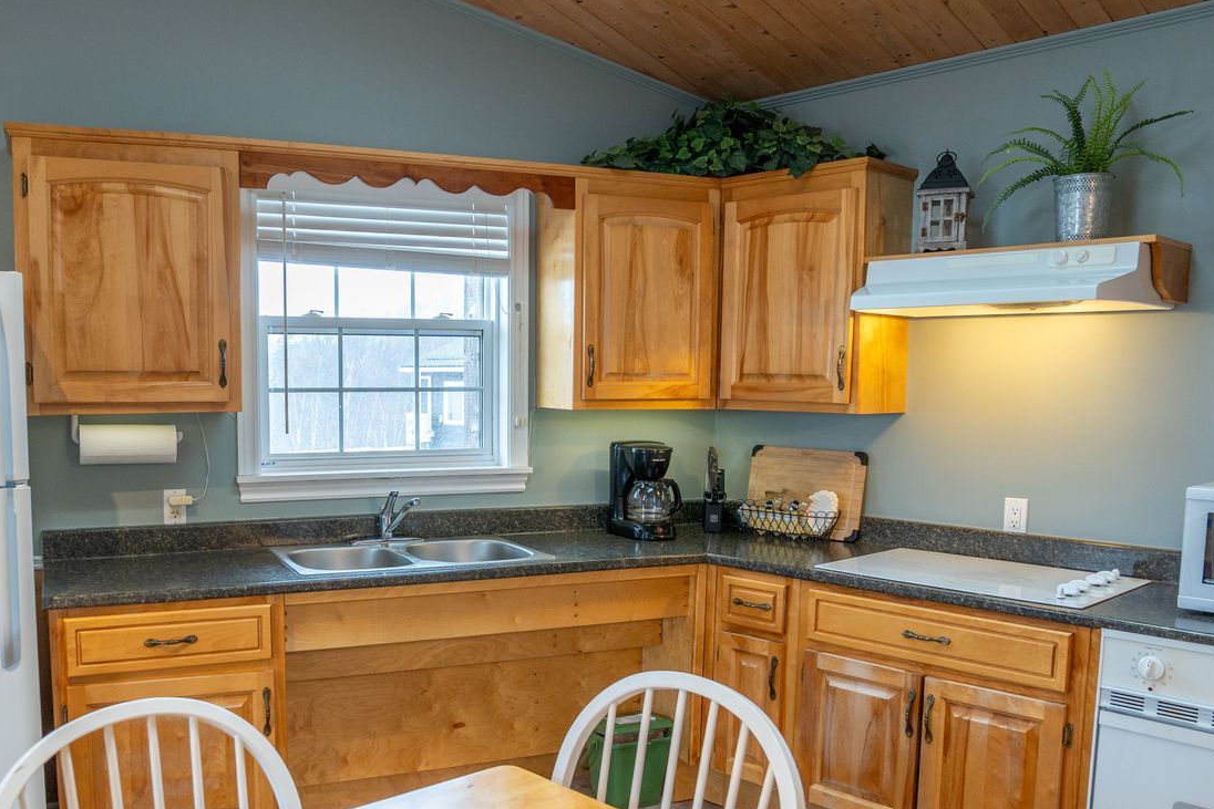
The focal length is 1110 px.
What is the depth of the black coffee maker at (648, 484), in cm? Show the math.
Edges: (642, 440), (642, 540)
Actual size ≈ 33.9 cm
Apparent size = 540 - 440 = 100 px
Depth = focal length × actual size / apparent size = 1110 × 33.9 / 100 = 376.3 cm
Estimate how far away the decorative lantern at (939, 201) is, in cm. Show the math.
Edges: (944, 151), (942, 251)
Actual size ≈ 29.3 cm
Apparent size = √((944 - 942)² + (251 - 151)²) = 100 px
Depth = focal length × actual size / apparent size = 1110 × 29.3 / 100 = 325.2 cm
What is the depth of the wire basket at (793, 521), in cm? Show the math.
Edges: (735, 514), (836, 519)
Actual size ≈ 34.7 cm
Apparent size = √((836 - 735)² + (519 - 514)²) = 101 px
Depth = focal length × actual size / apparent size = 1110 × 34.7 / 101 = 381.4 cm
